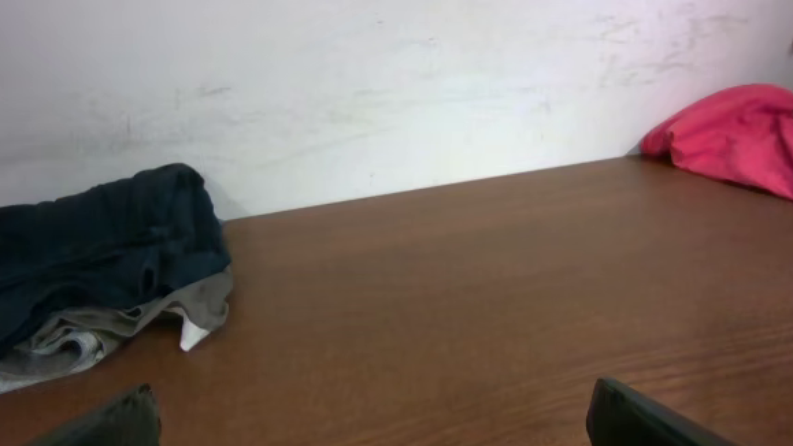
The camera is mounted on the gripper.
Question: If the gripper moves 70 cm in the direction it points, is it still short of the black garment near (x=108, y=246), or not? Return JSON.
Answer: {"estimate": false}

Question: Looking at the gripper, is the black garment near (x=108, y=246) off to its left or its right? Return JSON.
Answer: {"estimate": "left"}

